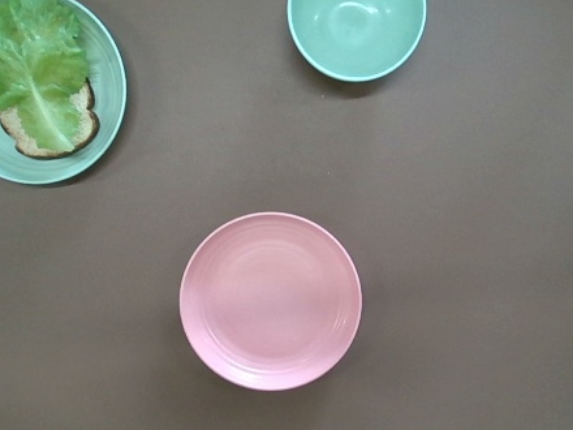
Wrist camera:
depth of the spot at pixel (117, 330)
[centimetres]
Answer: 56 centimeters
What's the depth of the spot at pixel (328, 229) in this frame in centimetres?
Answer: 56 centimeters
What's the range from the camera to the spot at pixel (457, 343) in centimetres?
Answer: 57 centimeters
Report the depth value at the spot at pixel (530, 211). [centimetres]
Answer: 56 centimeters
What's the z-distance of the spot at pixel (528, 172) from the camera in centimetres?
Answer: 56 centimeters
Depth estimate for the spot at pixel (328, 102), please. [centimetres]
Answer: 56 centimeters
What's the distance to the spot at pixel (94, 185) from the camera position in centimetres?
Answer: 56 centimeters
